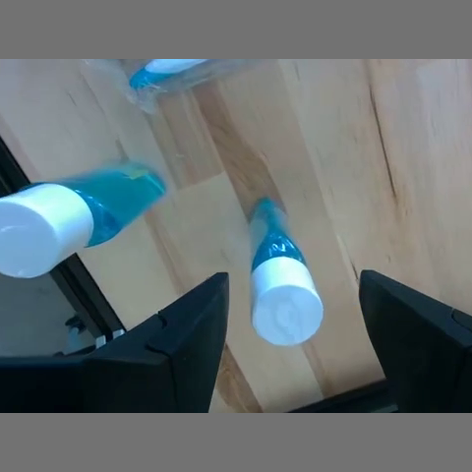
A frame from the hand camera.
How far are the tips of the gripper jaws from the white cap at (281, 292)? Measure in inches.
Around 0.7 in
